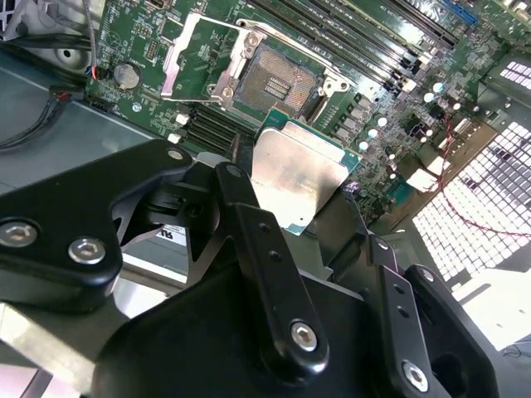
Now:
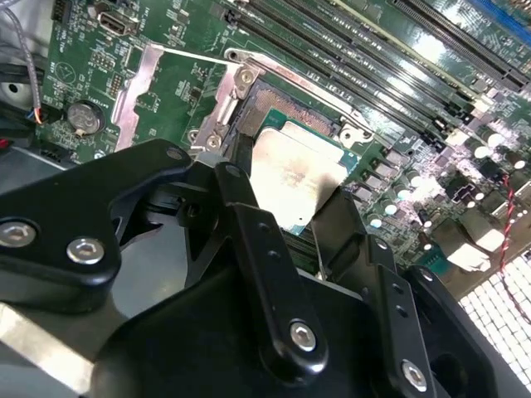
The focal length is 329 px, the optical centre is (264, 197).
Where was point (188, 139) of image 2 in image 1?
[207, 92]
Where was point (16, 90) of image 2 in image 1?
[69, 55]
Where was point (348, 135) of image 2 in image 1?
[329, 85]
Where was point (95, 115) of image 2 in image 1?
[136, 73]
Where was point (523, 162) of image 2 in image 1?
[459, 105]
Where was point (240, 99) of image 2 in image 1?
[247, 59]
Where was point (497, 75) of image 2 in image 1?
[435, 36]
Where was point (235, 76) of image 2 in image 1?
[244, 40]
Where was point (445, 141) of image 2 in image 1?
[401, 89]
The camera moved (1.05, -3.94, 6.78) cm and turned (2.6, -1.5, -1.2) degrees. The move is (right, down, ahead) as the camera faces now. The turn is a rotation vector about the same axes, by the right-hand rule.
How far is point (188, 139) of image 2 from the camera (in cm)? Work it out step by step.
Same point in image 1: (207, 92)
Lens distortion: small
With the camera's turn undone = (207, 92) rotated by (-2.6, 1.5, 1.2) degrees = (219, 108)
Disparity in x = 219 - 188 = 31 px
Pixels from centre = 219 - 264 = -45 px
Depth = (focal length × move right - pixels from centre × move ahead) / disparity = (329 × 1.05 - (-45) × 6.78) / 31 = (345.45 - (-305.1)) / 31 = 650.55 / 31 = 21.0 cm
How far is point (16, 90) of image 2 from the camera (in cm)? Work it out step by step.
Same point in image 1: (69, 55)
Lens distortion: small
With the camera's turn undone = (69, 55) rotated by (-2.6, 1.5, 1.2) degrees = (87, 71)
Disparity in x = 87 - 16 = 71 px
Pixels from centre = 87 - 264 = -177 px
Depth = (focal length × move right - pixels from centre × move ahead) / disparity = (329 × 1.05 - (-177) × 6.78) / 71 = (345.45 - (-1200.06)) / 71 = 1545.51 / 71 = 21.8 cm
